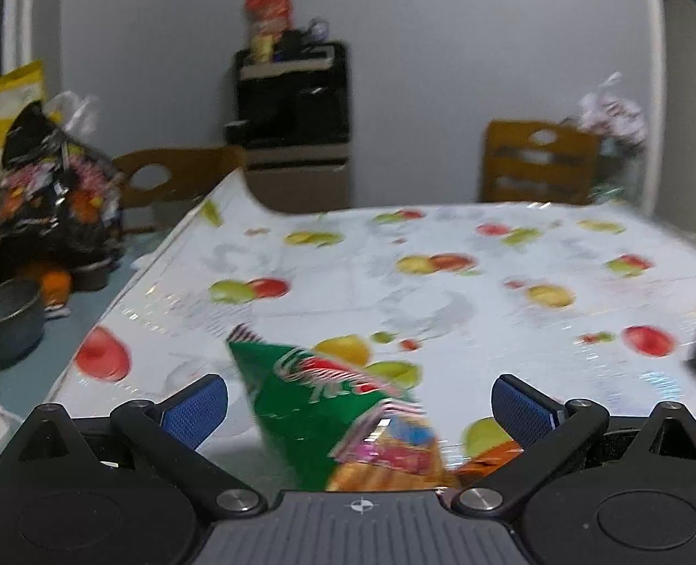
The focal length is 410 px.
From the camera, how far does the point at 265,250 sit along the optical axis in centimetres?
59.1

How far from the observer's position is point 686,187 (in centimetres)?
203.6

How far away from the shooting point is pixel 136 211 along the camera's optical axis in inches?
29.00

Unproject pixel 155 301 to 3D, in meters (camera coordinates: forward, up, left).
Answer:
(0.391, -0.020, 0.197)

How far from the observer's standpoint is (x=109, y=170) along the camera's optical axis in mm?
526

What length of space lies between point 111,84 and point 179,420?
52.75 inches

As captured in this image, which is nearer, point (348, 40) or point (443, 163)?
point (348, 40)

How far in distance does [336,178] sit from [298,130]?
0.950 ft

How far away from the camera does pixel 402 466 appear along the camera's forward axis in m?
0.148

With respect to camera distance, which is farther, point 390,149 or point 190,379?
point 390,149

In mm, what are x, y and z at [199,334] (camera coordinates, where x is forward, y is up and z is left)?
(381, -51, 144)

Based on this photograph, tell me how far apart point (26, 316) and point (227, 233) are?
0.323 m

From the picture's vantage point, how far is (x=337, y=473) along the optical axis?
143mm

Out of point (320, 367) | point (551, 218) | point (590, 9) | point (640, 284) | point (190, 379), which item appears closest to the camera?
point (320, 367)

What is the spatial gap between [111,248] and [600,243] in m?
0.744

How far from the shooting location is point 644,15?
1169mm

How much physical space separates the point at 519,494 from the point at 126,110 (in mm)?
1456

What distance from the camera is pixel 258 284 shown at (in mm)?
492

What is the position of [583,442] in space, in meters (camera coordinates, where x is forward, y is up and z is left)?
(0.074, -0.035, -0.050)

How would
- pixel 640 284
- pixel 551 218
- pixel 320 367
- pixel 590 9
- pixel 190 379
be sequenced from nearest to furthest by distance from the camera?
pixel 320 367
pixel 190 379
pixel 640 284
pixel 551 218
pixel 590 9

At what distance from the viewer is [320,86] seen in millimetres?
1293

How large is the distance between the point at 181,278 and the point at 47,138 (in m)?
0.270
